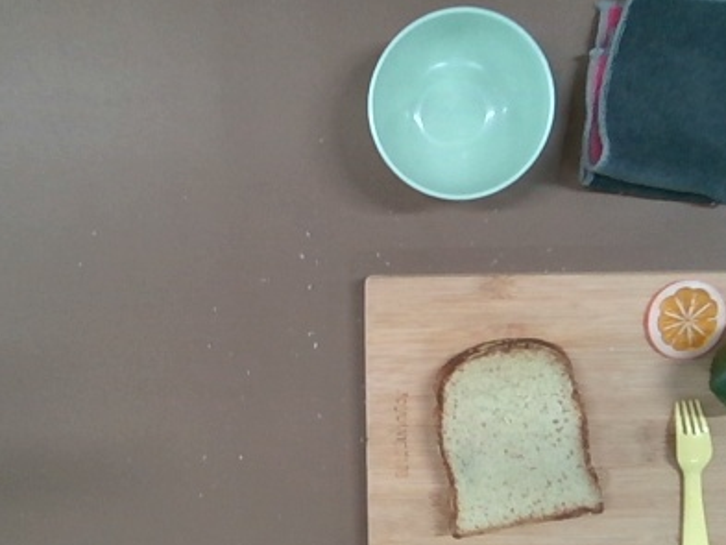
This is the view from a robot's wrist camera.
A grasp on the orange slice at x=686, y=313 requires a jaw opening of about 57 millimetres.
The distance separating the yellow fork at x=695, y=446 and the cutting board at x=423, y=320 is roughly 222 millimetres.
